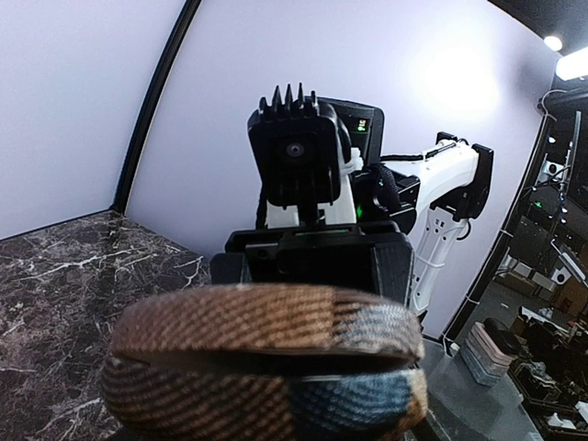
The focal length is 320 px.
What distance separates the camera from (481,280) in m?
0.719

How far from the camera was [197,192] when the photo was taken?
818 mm

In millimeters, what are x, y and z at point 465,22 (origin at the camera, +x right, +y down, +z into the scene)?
(461, -512, 608)

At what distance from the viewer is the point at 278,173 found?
0.140m

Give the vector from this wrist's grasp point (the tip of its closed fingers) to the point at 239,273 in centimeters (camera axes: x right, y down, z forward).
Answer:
(-2.6, -2.8, 6.3)

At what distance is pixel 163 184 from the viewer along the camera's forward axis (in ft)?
2.724

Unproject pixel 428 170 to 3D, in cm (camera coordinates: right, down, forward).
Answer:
(16.2, -5.8, 33.2)

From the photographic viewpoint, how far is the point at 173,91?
778mm

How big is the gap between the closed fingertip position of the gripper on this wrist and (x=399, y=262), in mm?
80

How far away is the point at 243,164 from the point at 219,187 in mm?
91

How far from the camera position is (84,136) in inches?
23.55

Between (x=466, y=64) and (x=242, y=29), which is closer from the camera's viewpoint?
(x=466, y=64)

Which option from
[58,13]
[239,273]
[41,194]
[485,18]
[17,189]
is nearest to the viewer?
[239,273]

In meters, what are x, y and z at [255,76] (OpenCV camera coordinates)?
(-0.076, -0.364, 0.734)

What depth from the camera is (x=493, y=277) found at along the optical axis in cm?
70.5

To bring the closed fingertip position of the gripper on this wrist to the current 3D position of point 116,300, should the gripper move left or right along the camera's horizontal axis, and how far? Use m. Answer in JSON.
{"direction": "left", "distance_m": 0.284}

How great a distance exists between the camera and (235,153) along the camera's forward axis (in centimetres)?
78.1

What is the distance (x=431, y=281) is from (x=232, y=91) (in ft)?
2.078

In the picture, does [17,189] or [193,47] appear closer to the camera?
[17,189]

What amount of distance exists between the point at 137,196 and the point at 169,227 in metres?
0.139

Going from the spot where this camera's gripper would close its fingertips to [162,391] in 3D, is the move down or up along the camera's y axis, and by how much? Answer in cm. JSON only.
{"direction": "up", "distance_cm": 2.9}

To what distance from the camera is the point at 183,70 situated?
76.1 centimetres

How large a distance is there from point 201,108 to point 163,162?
7.12 inches

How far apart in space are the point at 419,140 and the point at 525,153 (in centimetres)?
30.8

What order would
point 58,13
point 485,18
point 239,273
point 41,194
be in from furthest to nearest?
point 485,18, point 41,194, point 58,13, point 239,273

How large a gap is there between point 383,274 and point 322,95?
66.4 cm

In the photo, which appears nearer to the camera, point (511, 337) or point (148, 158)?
point (511, 337)
